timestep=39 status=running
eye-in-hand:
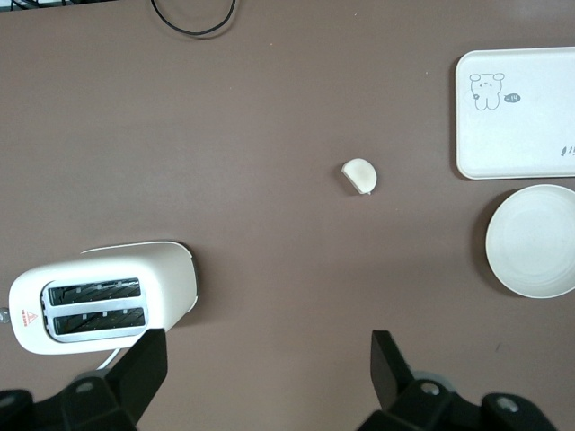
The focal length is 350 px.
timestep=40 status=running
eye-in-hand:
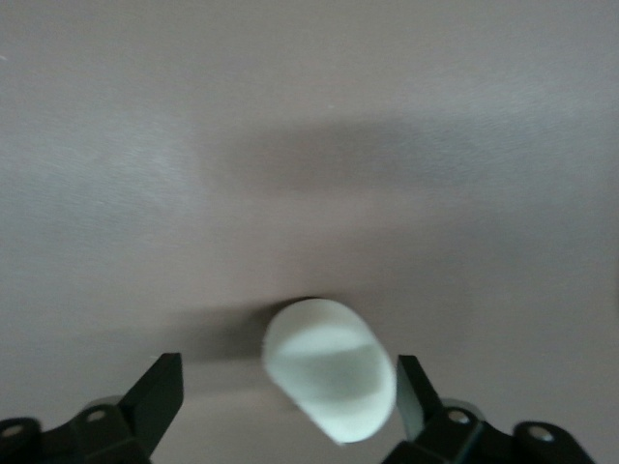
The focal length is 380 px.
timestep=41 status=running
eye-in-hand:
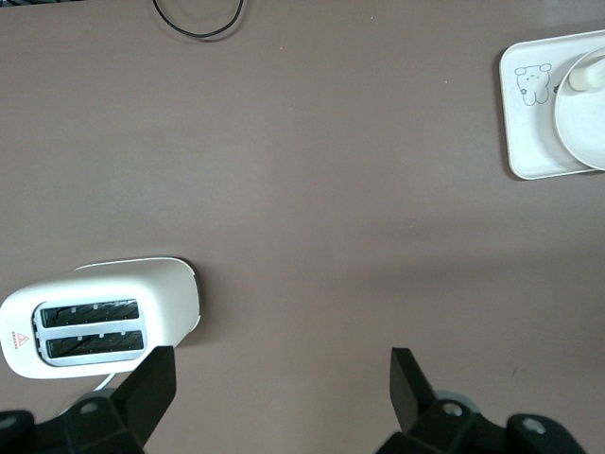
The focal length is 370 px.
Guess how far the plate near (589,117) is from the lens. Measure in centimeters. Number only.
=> 59.8
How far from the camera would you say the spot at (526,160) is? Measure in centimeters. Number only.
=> 60.6
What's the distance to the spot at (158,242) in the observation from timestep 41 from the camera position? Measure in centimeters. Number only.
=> 62.4
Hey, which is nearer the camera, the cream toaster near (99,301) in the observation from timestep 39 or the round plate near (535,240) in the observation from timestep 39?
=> cream toaster
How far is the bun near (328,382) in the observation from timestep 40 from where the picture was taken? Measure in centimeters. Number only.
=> 15.6
